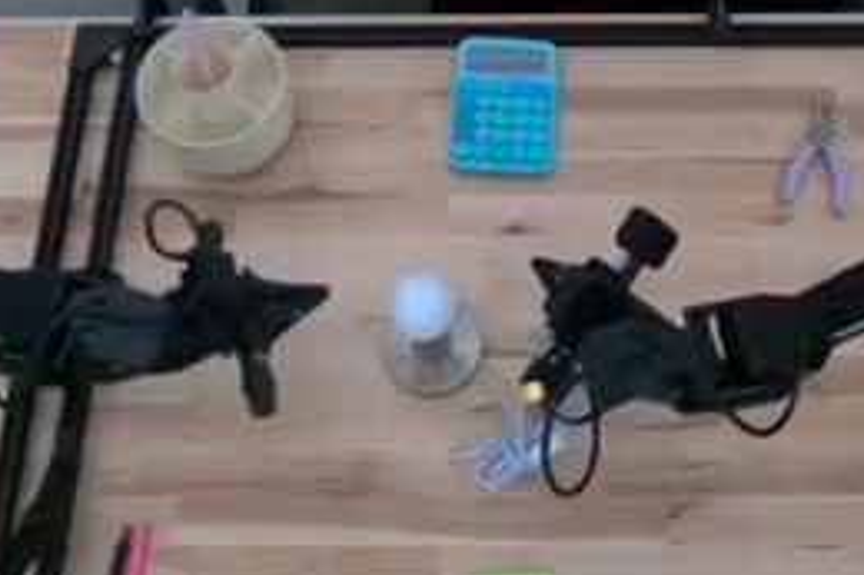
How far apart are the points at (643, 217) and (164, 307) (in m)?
0.411
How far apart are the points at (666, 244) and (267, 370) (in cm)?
35.3
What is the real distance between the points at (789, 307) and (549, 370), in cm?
21.4
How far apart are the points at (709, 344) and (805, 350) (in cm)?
7.1
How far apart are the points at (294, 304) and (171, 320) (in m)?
0.107
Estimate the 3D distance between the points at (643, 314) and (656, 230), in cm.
7.4
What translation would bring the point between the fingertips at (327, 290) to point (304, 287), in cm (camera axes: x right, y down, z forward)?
-1.9, -0.4, -1.3
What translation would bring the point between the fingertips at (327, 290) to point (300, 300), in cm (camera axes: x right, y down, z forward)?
-2.0, 0.7, -2.2
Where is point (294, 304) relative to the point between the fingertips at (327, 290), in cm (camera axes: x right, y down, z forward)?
-2.5, 0.9, -2.7
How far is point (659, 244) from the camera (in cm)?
90.6
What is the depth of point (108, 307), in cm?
80.8
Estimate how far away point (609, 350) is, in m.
0.788
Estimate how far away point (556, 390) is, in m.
0.911
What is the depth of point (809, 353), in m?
0.784
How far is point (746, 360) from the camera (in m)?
0.804
